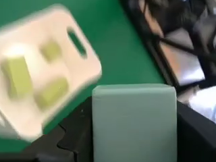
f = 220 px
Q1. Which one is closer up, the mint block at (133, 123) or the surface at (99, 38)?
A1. mint block at (133, 123)

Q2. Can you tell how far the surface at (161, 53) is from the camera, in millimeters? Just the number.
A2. 724

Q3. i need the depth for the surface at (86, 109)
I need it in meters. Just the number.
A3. 0.088

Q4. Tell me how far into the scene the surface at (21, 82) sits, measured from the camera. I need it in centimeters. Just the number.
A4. 33.2

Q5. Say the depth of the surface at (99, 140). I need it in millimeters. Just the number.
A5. 79

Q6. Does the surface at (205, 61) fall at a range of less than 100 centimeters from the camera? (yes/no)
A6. yes

